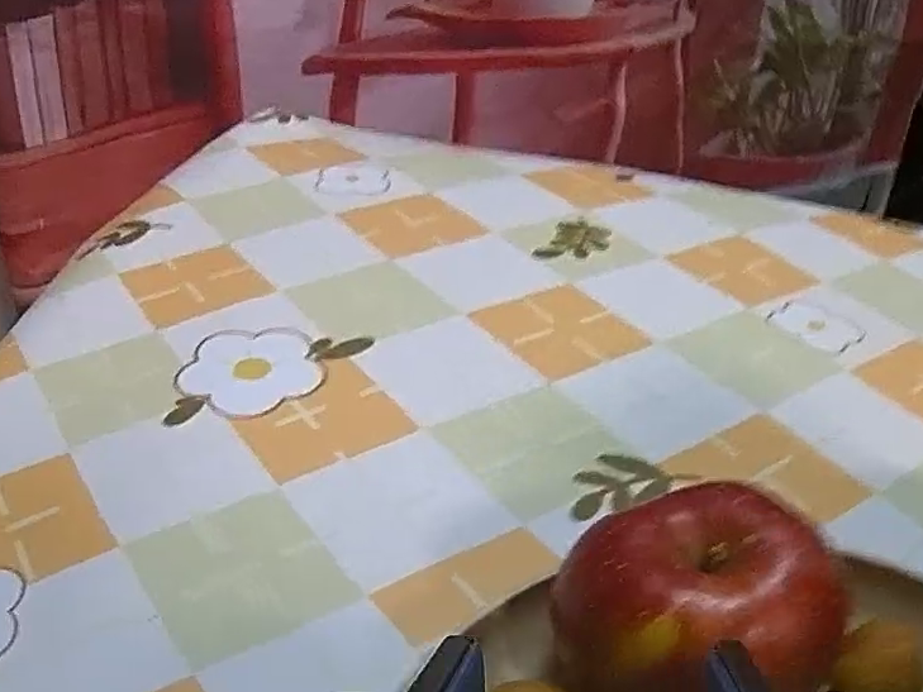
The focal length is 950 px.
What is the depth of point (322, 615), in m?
0.26
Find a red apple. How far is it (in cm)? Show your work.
Location: (680, 573)
Opposite edges: (558, 657), (834, 560)
Apparent size = √((834 - 558)² + (657 - 560)²) = 293 px
Actual size ≈ 6.8 cm
Depth = focal length · actual size / apparent size = 950 · 6.8 / 293 = 22.0 cm
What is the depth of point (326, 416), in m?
0.33
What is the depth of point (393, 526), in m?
0.29
